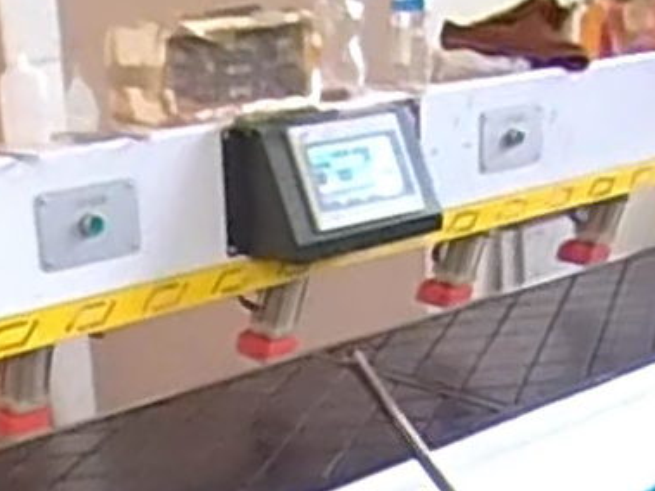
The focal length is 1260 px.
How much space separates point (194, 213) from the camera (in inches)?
65.40

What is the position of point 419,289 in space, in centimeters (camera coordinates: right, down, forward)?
(15.9, 8.0, 226.5)

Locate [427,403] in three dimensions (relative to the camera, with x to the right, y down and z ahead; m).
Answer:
(0.151, 0.242, 1.944)

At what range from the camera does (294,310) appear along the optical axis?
198.5 cm

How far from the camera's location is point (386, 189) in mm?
1772

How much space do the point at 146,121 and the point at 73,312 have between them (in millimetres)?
272

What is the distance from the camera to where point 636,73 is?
231.8 cm

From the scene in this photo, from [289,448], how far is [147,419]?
0.883ft

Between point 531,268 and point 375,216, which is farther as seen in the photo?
point 531,268

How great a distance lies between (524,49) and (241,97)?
0.598 metres

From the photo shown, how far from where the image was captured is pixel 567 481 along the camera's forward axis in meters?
1.945

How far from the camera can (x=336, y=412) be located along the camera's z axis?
6.207ft

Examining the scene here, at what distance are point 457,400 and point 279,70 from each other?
55.7 cm

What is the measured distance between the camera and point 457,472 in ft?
5.952

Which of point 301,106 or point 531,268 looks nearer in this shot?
point 301,106

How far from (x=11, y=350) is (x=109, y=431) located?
0.410 m

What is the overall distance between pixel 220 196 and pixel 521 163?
2.196 feet

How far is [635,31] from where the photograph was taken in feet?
7.533

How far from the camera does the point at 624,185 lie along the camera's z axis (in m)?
2.351

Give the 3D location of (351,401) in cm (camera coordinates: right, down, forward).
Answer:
(3.7, 24.2, 195.6)
